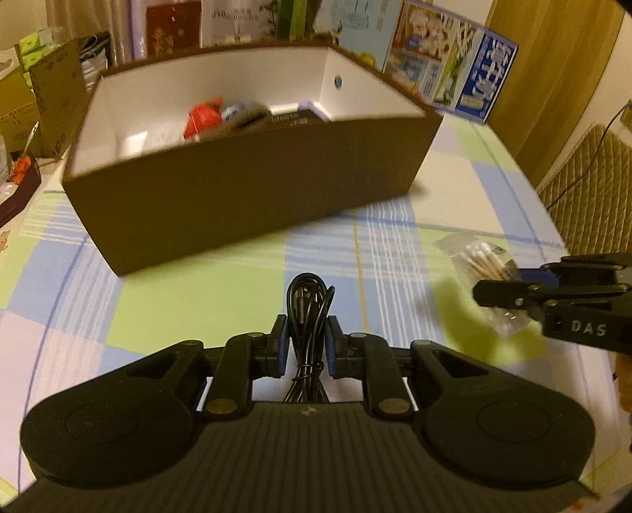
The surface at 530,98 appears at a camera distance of 0.572 meters.
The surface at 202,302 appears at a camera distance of 0.231 meters.
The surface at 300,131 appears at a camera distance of 0.201 meters.
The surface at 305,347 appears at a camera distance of 0.136 meters.
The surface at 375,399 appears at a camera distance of 0.063 meters.
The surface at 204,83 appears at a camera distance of 0.344 meters.
